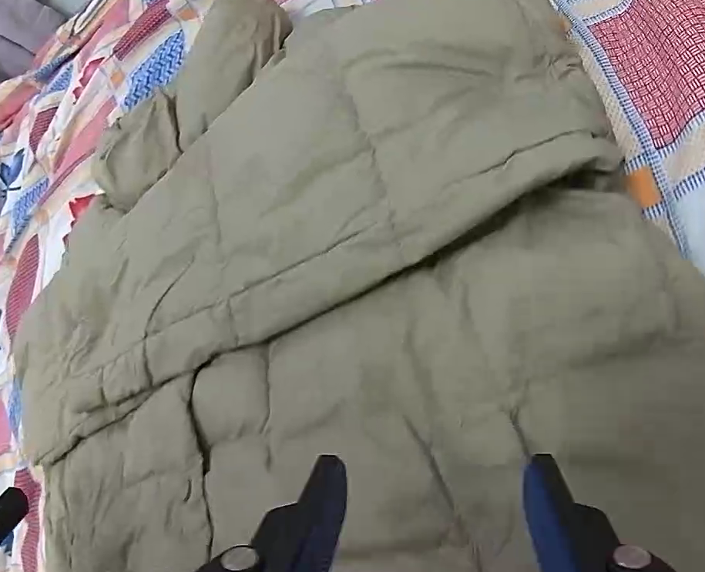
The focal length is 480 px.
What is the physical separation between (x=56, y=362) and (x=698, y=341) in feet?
1.522

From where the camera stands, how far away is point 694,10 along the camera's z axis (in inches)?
6.70

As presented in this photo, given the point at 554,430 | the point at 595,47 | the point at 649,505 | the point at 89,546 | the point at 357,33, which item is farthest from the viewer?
the point at 89,546

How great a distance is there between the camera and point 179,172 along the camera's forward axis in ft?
1.041

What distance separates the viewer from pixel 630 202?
0.514ft

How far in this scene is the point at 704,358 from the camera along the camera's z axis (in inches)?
5.01

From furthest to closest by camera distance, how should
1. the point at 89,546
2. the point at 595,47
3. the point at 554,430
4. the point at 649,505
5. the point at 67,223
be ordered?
the point at 67,223 > the point at 89,546 > the point at 595,47 > the point at 554,430 > the point at 649,505

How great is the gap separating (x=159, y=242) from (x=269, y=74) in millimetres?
132

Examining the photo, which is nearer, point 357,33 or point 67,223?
point 357,33

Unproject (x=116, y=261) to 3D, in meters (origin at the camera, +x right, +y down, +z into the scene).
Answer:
(-0.191, -0.025, 0.350)

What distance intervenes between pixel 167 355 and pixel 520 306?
21.2 cm

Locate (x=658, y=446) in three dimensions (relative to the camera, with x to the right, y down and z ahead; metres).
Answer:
(0.101, 0.052, 0.127)

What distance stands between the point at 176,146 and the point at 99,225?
0.399 ft

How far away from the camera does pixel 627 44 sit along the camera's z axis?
198mm

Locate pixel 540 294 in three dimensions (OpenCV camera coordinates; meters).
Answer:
(0.070, 0.002, 0.167)

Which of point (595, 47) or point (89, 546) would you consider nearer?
point (595, 47)

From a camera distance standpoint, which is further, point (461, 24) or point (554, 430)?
point (461, 24)

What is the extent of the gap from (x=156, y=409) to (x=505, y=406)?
0.222m

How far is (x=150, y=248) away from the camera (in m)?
0.316

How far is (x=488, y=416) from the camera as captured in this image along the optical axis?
16.7cm

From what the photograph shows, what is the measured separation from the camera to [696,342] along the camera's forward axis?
0.430ft

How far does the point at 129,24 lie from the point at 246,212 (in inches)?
22.08

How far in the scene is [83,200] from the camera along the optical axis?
0.502m
